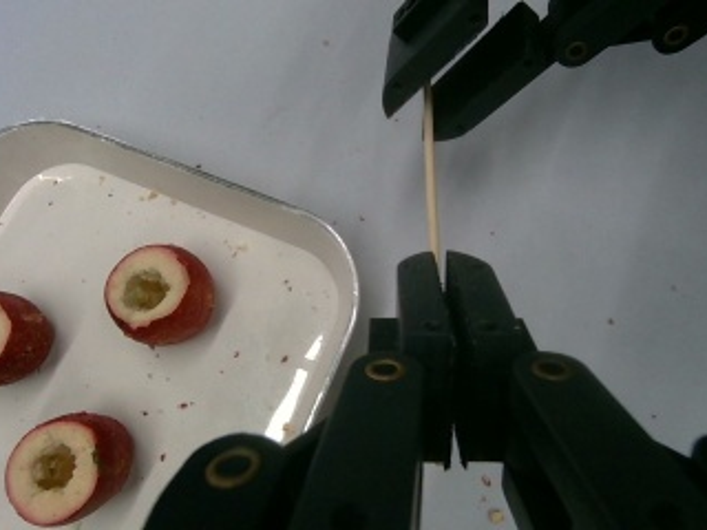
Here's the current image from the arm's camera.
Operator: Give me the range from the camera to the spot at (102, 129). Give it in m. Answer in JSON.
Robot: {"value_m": 0.195}
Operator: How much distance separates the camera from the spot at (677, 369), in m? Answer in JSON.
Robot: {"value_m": 0.139}
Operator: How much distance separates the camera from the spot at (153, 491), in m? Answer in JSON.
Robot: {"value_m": 0.150}
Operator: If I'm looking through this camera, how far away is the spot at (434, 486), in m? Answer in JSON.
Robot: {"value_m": 0.141}
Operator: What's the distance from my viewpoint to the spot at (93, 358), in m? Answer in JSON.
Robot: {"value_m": 0.165}
